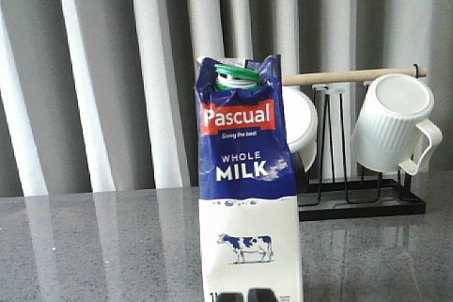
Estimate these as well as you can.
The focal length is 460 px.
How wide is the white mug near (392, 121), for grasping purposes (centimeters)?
roughly 9.6cm
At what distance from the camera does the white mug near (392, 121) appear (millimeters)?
roughly 521mm
